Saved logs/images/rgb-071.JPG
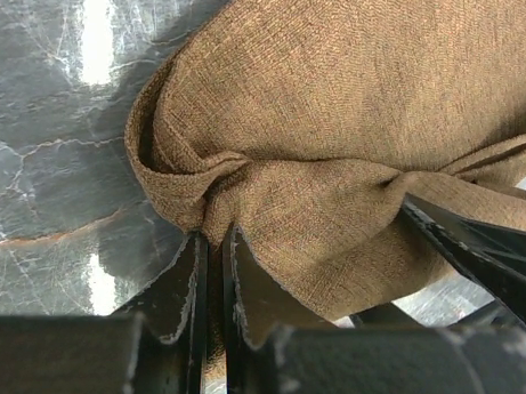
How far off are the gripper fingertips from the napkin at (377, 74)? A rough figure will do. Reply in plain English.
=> roughly 84 mm
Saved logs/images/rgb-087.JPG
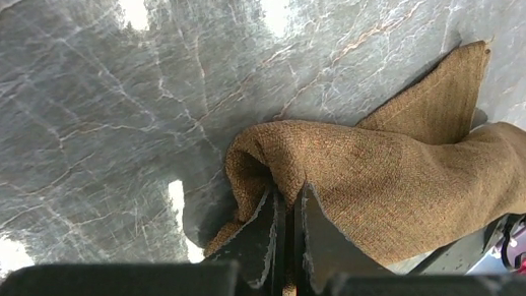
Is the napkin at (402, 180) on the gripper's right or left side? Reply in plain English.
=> Pretty sure it's right.
